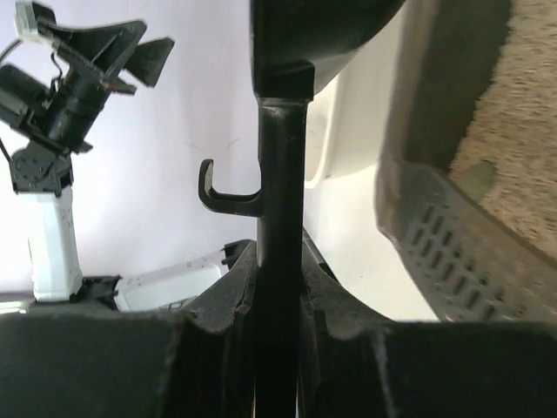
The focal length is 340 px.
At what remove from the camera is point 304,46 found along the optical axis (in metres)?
0.077

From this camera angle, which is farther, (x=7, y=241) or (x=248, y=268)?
(x=7, y=241)

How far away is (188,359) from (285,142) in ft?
0.206

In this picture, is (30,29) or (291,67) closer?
(291,67)

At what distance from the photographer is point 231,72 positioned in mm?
769

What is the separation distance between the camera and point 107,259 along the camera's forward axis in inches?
35.14

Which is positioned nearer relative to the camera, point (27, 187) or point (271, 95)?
point (271, 95)

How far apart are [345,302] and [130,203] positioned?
85.7 cm

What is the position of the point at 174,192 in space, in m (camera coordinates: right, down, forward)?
(-0.270, -0.043, 0.858)

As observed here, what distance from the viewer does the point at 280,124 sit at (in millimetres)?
88

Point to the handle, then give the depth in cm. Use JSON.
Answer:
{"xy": [279, 200], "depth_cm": 9.2}

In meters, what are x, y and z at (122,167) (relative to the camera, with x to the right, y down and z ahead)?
(-0.379, -0.098, 0.807)

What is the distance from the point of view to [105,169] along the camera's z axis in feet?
2.623

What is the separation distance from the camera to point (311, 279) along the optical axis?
10.2 centimetres

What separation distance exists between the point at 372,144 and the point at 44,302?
54.1cm

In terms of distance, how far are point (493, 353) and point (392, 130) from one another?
19.3 cm

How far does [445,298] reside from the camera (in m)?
0.181

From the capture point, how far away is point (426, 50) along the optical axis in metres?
0.203
